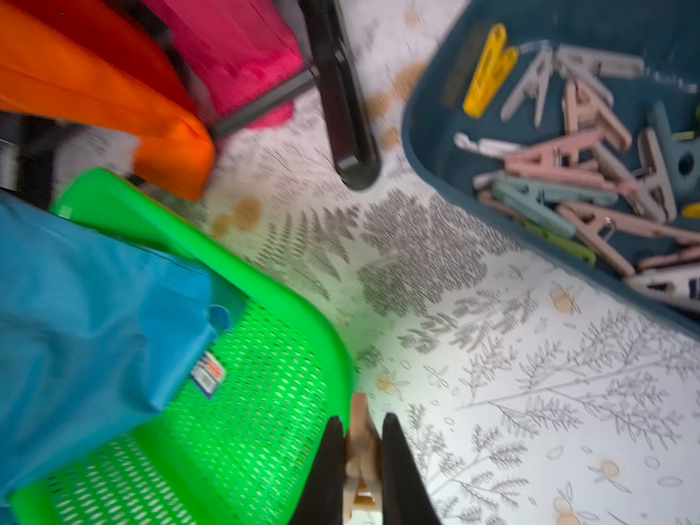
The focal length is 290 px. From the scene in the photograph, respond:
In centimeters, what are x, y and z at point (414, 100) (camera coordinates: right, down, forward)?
(4.4, -10.2, 19.7)

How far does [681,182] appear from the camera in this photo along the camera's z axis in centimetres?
17.3

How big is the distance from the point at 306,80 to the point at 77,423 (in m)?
0.373

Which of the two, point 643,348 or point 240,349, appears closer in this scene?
point 643,348

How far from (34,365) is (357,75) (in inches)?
16.11

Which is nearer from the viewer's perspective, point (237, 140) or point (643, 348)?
point (643, 348)

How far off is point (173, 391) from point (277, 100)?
30.3cm

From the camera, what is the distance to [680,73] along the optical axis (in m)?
0.183

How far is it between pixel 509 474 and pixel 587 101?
0.250 m

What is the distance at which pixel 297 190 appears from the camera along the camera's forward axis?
31.2cm

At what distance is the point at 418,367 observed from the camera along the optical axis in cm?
23.3

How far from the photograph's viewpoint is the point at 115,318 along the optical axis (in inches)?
13.01

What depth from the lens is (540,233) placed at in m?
0.197

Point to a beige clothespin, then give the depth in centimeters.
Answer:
[361,432], 8.2 centimeters

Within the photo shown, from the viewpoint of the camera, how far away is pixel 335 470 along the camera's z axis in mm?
70

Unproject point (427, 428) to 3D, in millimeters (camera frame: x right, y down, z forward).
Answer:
(60, 119, 224)

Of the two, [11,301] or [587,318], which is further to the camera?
[11,301]

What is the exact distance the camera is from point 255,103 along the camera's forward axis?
0.322m
